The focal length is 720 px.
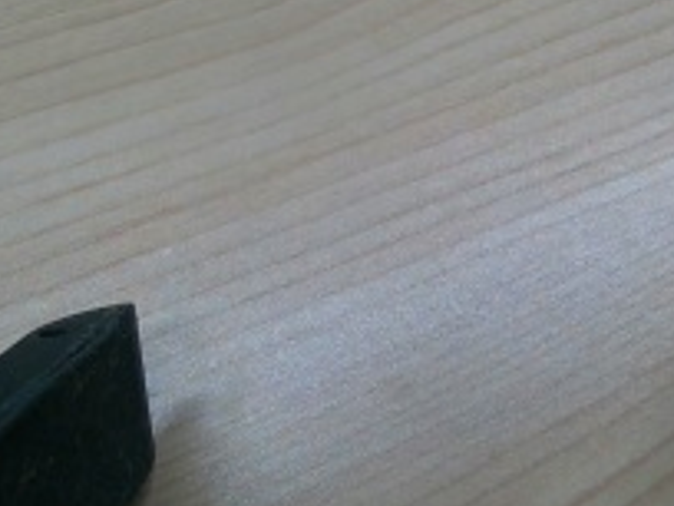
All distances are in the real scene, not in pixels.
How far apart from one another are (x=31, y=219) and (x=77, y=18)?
0.172 feet

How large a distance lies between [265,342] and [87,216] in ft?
0.143

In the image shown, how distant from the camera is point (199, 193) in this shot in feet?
0.474

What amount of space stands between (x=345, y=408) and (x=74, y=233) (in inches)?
2.42

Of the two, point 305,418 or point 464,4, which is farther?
point 464,4

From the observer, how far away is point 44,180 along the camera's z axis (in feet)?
0.480

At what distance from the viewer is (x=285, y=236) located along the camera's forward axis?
139mm

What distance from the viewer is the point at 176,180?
14.6 centimetres

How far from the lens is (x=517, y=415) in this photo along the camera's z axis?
0.403ft

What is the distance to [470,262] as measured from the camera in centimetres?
14.1

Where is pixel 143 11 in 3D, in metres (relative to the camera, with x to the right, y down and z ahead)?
(-0.043, -0.054, 0.169)

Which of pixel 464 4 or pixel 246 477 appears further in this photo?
pixel 464 4

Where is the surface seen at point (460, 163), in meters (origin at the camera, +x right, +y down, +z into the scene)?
(0.026, -0.019, 0.150)

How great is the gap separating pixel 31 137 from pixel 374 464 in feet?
0.312

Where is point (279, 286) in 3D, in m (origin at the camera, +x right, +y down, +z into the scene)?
(-0.010, 0.006, 0.134)

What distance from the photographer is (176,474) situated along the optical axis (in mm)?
122

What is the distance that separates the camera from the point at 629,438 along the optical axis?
12.3cm

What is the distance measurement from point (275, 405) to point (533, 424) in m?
0.045

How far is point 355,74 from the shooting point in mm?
161

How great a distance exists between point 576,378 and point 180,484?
7.3 centimetres
